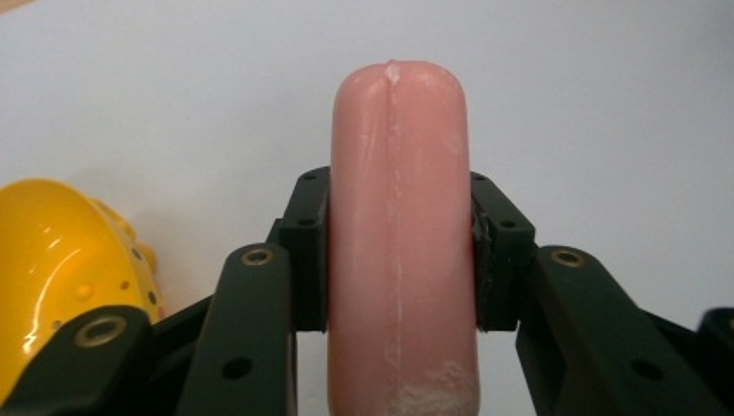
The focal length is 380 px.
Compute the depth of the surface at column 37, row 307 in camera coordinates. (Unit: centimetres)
about 16.9 centimetres
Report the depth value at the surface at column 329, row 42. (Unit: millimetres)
about 266 millimetres
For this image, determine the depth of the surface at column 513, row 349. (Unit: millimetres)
about 194 millimetres
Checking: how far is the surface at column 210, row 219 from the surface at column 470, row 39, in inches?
about 8.5 inches
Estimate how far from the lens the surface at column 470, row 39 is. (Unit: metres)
about 0.270 metres
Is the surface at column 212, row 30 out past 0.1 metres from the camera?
yep
